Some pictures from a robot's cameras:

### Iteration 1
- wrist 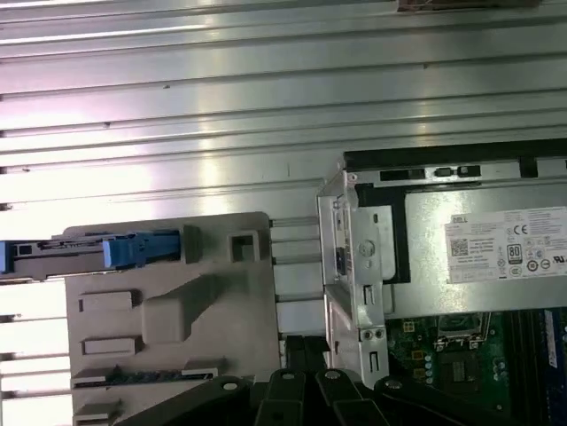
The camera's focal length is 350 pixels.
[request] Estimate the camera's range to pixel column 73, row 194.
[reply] 0.379 m

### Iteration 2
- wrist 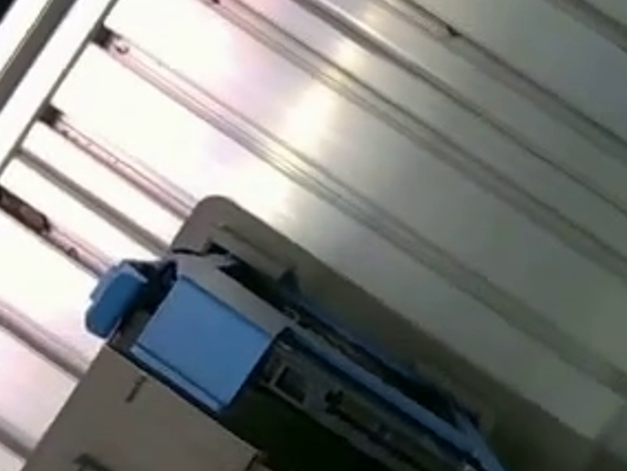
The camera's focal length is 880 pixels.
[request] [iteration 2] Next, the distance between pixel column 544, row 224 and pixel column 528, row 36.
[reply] 0.079 m
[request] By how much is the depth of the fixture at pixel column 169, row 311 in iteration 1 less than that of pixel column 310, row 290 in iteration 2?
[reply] 0.132 m
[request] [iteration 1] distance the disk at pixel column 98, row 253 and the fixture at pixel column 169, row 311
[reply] 0.057 m
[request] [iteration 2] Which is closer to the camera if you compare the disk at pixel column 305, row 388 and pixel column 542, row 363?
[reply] The disk at pixel column 305, row 388
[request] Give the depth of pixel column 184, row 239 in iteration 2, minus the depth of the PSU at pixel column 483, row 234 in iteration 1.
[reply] 0.144 m
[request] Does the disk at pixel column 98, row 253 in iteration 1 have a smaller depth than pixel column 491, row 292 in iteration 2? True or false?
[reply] True
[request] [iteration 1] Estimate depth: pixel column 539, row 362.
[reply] 0.343 m
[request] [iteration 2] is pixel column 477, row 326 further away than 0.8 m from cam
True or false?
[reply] False
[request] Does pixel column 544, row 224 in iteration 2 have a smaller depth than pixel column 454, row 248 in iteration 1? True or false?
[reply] False
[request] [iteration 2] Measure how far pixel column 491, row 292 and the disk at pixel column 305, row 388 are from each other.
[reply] 0.171 m
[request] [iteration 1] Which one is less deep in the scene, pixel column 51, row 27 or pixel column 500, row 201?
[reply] Pixel column 500, row 201
